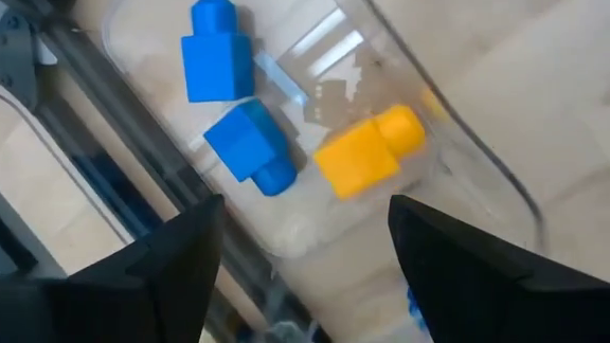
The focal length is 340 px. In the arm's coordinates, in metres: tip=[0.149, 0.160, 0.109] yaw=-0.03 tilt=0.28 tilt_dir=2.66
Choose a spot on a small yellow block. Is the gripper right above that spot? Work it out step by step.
Small yellow block: at (355, 159)
Where the gripper would land: (332, 155)
Error right in the image ≈ 0.013 m
Error up in the image ≈ -0.002 m
Image right, in the arm's axes = (cos(yaw), sin(yaw)) = (cos(-0.03), sin(-0.03)) = (1.000, -0.030)
Image up, in the arm's axes = (-sin(yaw), cos(yaw)) = (0.030, 1.000)
Move = error right · image right + error up · image up = 0.013 · (1.000, -0.030) + (-0.002) · (0.030, 1.000) = (0.013, -0.002) m
New position = tip + move = (0.149, 0.160) + (0.013, -0.002) = (0.162, 0.158) m
Length of the move = √(0.013² + (-0.002)²) = 0.013 m
Lined up (within 0.02 m)? 0.013 < 0.02, so yes
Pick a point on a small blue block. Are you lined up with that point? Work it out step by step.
Small blue block: at (247, 140)
Where the gripper would land: (332, 155)
Error right in the image ≈ -0.050 m
Error up in the image ≈ 0.005 m
Image right, in the arm's axes = (cos(yaw), sin(yaw)) = (cos(-0.03), sin(-0.03)) = (1.000, -0.030)
Image up, in the arm's axes = (-sin(yaw), cos(yaw)) = (0.030, 1.000)
Move = error right · image right + error up · image up = -0.050 · (1.000, -0.030) + 0.005 · (0.030, 1.000) = (-0.050, 0.007) m
New position = tip + move = (0.149, 0.160) + (-0.050, 0.007) = (0.099, 0.167) m
Length of the move = √((-0.050)² + 0.007²) = 0.050 m
Lined up (within 0.02 m)? 0.050 ≥ 0.02, so no
